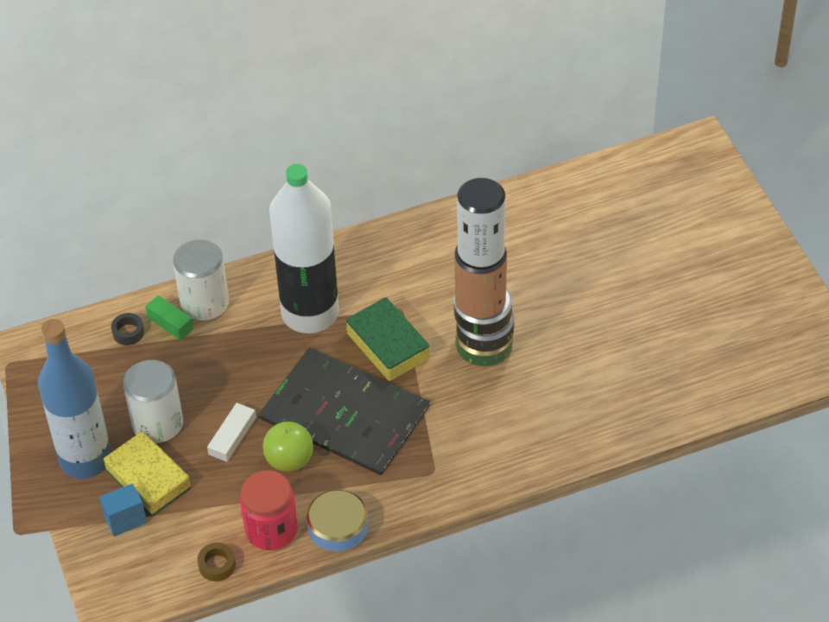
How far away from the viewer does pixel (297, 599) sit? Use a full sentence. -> Seen from the camera, pixel (297, 599) lies at a depth of 3.82 m.
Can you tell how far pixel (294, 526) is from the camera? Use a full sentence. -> Pixel (294, 526) lies at roughly 2.93 m from the camera.
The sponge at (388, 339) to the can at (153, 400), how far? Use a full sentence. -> Taking depth into account, the sponge at (388, 339) and the can at (153, 400) are 0.37 m apart.
